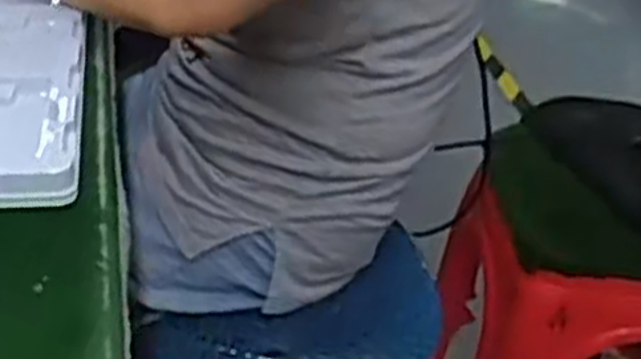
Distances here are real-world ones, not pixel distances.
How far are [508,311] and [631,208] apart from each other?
158 mm

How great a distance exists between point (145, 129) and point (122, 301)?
1.522 ft

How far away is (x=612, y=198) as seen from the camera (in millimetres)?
1071

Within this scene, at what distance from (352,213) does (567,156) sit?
11.89 inches

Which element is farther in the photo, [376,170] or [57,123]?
[376,170]

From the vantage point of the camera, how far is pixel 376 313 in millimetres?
961

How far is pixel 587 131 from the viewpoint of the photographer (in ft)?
3.607

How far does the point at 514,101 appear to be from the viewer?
2.031 m

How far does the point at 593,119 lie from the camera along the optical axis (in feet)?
3.627

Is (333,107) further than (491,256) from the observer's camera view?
No

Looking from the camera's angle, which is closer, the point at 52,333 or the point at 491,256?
the point at 52,333

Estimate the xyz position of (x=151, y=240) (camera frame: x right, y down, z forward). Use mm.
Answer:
(-151, 55, 897)

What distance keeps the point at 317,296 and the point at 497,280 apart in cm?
19.8

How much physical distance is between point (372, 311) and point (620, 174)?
30.7 centimetres

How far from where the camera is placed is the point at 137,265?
35.63 inches

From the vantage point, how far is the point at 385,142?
868mm

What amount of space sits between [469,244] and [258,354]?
14.75 inches

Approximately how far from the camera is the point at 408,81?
84.7cm

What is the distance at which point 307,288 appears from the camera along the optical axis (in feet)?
3.038

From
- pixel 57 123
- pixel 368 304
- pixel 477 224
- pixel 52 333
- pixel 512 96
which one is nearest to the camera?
pixel 52 333

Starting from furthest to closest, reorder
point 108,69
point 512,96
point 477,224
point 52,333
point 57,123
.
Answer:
point 512,96
point 477,224
point 108,69
point 57,123
point 52,333

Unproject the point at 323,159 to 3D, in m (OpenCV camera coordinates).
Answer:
(0.001, -0.017, 0.861)

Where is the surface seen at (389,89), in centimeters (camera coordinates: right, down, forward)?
(5.5, -7.4, 84.6)
